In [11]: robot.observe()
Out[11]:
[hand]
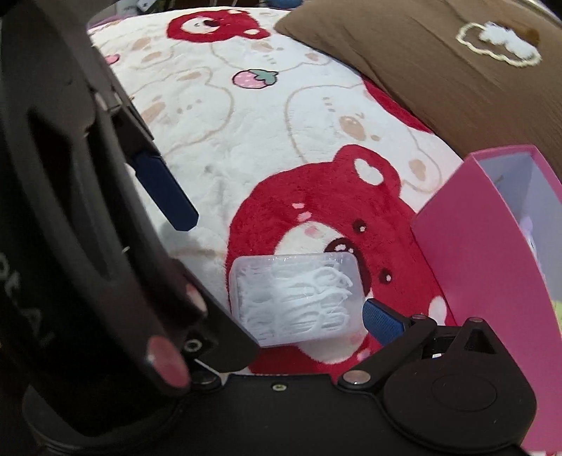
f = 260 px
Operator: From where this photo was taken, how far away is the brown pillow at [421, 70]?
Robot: Somewhere near 11.6 inches.
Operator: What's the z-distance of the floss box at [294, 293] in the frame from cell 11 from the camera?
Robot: Approximately 6.6 inches.
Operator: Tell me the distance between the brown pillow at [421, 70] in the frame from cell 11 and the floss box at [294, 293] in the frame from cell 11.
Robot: About 15.3 inches.
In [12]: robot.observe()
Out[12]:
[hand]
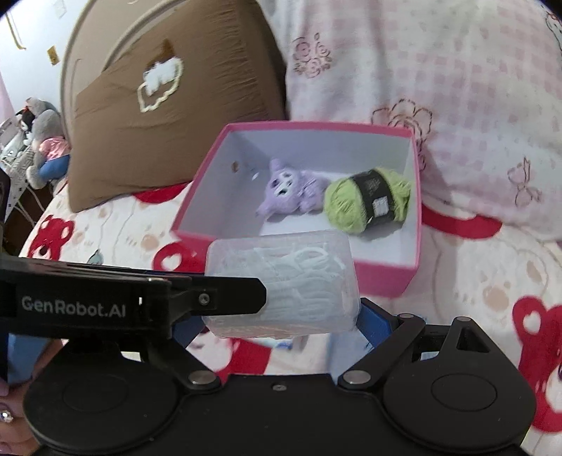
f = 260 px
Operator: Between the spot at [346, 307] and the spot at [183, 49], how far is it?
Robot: Looks like 18.3 inches.
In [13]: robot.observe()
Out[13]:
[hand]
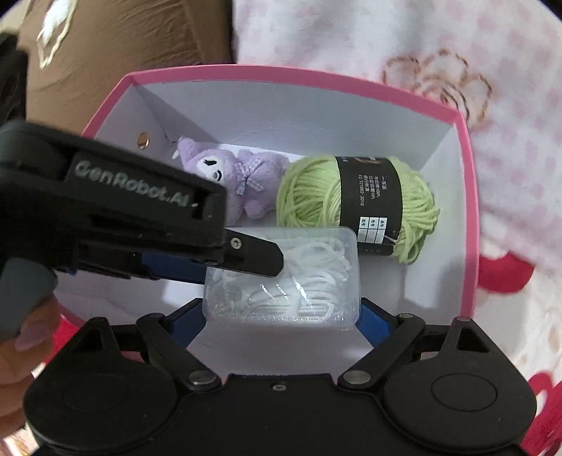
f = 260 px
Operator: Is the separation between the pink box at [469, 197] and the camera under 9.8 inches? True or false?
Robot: True.
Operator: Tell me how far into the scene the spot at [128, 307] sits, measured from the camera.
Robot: Looks like 8.8 inches.
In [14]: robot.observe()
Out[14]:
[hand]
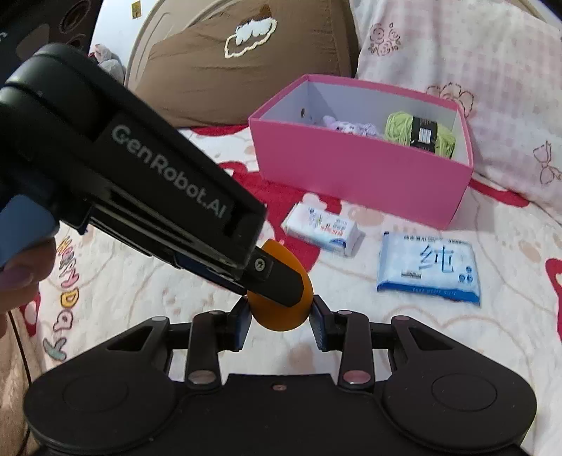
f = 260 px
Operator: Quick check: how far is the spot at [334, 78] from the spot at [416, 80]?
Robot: It comes to 6.0 inches.
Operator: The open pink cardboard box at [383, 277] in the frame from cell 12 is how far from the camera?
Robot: 9.9 inches from the camera.
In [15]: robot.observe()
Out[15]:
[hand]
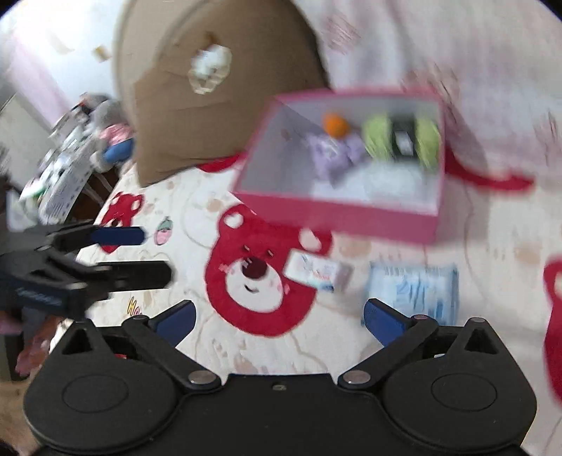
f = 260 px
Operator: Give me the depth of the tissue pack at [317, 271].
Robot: Its depth is about 14.4 inches.
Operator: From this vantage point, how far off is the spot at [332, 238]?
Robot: About 15.6 inches from the camera.
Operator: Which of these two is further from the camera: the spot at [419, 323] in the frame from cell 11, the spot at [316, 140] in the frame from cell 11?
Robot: The spot at [316, 140] in the frame from cell 11, it's more distant.
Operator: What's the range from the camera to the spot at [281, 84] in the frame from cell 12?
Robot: I'd say 15.8 inches.
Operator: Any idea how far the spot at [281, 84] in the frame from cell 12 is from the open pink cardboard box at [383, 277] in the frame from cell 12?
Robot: Around 14.4 inches, point to point.
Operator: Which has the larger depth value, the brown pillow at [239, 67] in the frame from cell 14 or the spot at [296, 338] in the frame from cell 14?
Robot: The more distant is the brown pillow at [239, 67] in the frame from cell 14.
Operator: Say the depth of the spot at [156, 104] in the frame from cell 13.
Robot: I'd estimate 8.4 inches.
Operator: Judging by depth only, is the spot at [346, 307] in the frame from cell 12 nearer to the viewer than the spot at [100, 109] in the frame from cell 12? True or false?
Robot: True.
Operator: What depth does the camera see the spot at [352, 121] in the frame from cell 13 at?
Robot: 7.4 inches, roughly.
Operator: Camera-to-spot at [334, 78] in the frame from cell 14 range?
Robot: Around 15.6 inches.
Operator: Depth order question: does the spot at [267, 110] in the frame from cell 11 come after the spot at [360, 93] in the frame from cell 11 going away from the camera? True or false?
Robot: False.
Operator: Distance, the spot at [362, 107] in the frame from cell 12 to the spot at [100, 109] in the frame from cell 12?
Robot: My estimate is 23.7 inches.
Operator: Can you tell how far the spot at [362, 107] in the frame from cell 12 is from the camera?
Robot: 13.0 inches from the camera.
